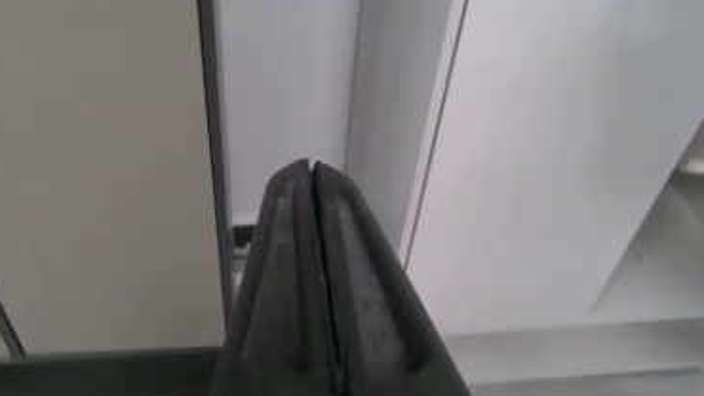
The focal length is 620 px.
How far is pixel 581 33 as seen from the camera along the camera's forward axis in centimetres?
53.0

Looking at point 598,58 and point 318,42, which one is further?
point 318,42

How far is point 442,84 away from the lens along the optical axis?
53.3cm

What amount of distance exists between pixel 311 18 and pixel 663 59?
39.0 centimetres

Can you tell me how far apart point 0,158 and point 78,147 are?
2.77 inches

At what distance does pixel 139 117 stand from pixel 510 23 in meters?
0.307

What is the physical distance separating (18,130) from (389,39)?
1.235ft

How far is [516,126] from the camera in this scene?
57.7cm

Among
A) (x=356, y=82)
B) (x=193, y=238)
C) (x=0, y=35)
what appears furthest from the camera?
(x=356, y=82)

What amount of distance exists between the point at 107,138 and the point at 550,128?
1.286 ft

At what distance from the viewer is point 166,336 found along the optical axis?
2.301ft

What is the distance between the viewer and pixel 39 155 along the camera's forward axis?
503 mm

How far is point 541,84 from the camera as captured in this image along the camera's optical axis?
1.819 feet

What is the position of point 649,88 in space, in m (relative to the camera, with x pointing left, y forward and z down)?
(-0.256, 0.582, -0.095)

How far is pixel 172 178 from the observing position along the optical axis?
21.31 inches

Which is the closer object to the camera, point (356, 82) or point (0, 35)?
point (0, 35)

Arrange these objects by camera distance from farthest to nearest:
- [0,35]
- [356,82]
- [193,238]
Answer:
[356,82], [193,238], [0,35]

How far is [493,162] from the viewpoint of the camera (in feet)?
1.965

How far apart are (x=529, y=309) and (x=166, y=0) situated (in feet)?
1.832

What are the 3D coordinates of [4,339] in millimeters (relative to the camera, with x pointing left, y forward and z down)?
(398, 657, 163)

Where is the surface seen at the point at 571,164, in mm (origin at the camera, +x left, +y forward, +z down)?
(-204, 621, -31)

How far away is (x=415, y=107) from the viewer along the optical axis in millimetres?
580
